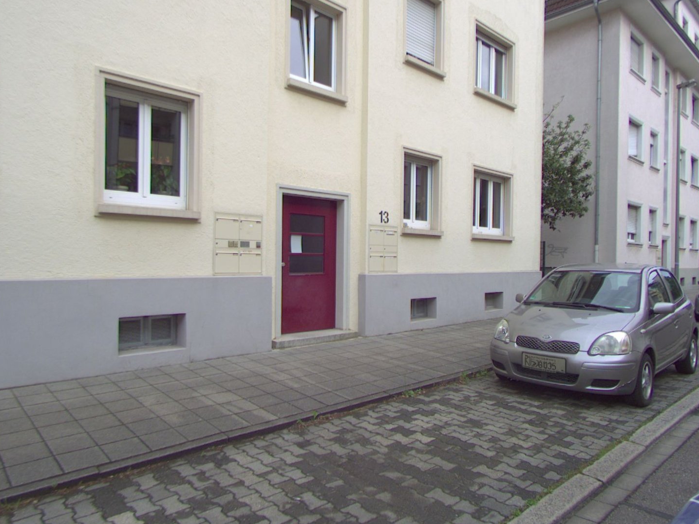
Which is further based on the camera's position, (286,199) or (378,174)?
(378,174)

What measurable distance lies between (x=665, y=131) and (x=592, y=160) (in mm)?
8849

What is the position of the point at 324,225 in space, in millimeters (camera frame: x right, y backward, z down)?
(-439, -8106, -596)

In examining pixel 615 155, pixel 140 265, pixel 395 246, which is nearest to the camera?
pixel 140 265

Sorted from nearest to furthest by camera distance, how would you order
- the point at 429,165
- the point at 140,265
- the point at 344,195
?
the point at 140,265 < the point at 344,195 < the point at 429,165

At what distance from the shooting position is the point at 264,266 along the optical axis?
6843 mm

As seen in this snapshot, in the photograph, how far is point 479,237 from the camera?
10.8m

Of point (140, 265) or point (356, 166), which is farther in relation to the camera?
point (356, 166)

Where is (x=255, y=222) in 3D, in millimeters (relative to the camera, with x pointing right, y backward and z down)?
(-1337, -6715, -538)

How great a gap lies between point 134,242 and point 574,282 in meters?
6.46

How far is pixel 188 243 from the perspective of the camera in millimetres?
6021

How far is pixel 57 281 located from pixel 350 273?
14.9 ft

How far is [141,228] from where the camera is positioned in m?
5.59

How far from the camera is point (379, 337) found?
26.8 feet

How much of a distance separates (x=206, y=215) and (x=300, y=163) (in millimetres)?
1913

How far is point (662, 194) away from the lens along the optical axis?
21.0 meters

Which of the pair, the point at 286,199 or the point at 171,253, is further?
the point at 286,199

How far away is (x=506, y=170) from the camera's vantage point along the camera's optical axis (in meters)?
11.6

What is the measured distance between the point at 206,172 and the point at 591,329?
4851 millimetres

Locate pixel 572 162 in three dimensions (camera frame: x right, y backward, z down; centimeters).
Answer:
(828, -1872, -358)

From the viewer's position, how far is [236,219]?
6507mm

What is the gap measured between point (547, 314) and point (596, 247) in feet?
45.8

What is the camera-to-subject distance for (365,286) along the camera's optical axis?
27.1 feet
